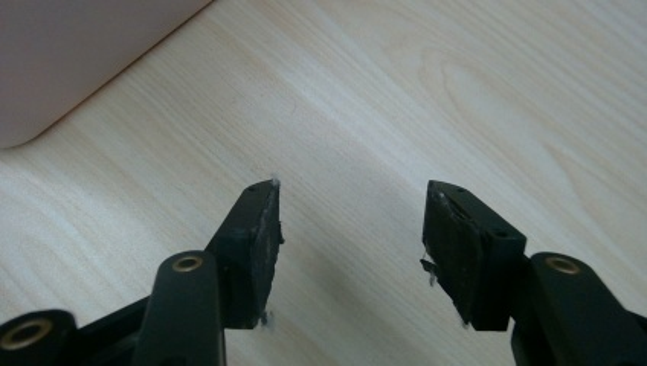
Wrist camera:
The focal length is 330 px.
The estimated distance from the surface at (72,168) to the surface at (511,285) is 0.162 metres.
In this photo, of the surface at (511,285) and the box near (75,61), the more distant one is the box near (75,61).
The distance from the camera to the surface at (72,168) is 0.138 metres.
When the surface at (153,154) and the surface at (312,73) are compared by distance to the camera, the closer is the surface at (153,154).
